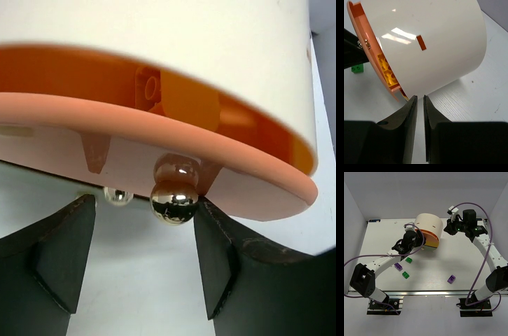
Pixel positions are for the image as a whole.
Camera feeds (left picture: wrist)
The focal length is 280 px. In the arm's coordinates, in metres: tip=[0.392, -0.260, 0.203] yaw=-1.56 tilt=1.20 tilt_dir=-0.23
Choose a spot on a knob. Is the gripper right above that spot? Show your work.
Knob: pixel (174, 201)
Going straight down, the gripper lands at: (142, 201)
Gap right in the image ≈ 0.000 m
Gap up in the image ≈ -0.004 m
Image right, in the arm's axes = (cos(yaw), sin(yaw)) = (cos(-1.56), sin(-1.56)) = (0.011, -1.000)
Image up, in the arm's axes = (-sin(yaw), cos(yaw)) = (1.000, 0.011)
Move = gap right × image right + gap up × image up = 0.000 × (0.011, -1.000) + (-0.004) × (1.000, 0.011) = (-0.004, 0.000) m
New position = tip + move = (0.392, -0.260) + (-0.004, 0.000) = (0.388, -0.260) m
Length of the move = √((-0.004)² + 0.000²) = 0.004 m
Lined up (within 0.02 m)? 0.004 < 0.02, so yes
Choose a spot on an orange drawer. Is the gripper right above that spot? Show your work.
Orange drawer: pixel (74, 129)
Going straight down, the gripper lands at: (142, 201)
Gap right in the image ≈ -0.050 m
Gap up in the image ≈ 0.016 m
Image right, in the arm's axes = (cos(yaw), sin(yaw)) = (cos(-1.56), sin(-1.56)) = (0.011, -1.000)
Image up, in the arm's axes = (-sin(yaw), cos(yaw)) = (1.000, 0.011)
Move = gap right × image right + gap up × image up = -0.050 × (0.011, -1.000) + 0.016 × (1.000, 0.011) = (0.015, 0.050) m
New position = tip + move = (0.392, -0.260) + (0.015, 0.050) = (0.407, -0.210) m
Length of the move = √(0.015² + 0.050²) = 0.052 m
Lined up (within 0.02 m)? 0.052 ≥ 0.02, so no
